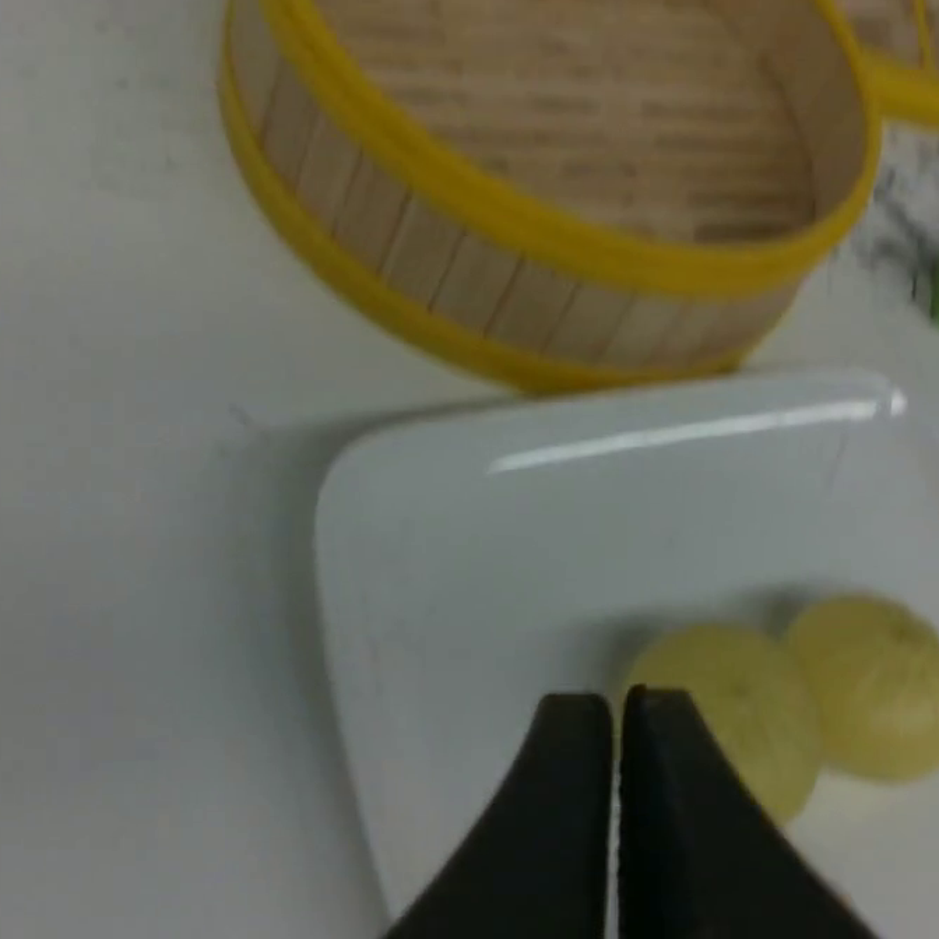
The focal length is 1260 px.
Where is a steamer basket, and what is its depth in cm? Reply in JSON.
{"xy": [551, 116], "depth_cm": 44.2}
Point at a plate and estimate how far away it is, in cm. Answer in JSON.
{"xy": [551, 528], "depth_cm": 37.3}
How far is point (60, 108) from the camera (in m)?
0.395
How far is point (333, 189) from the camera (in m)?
0.377
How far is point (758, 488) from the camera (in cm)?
41.6
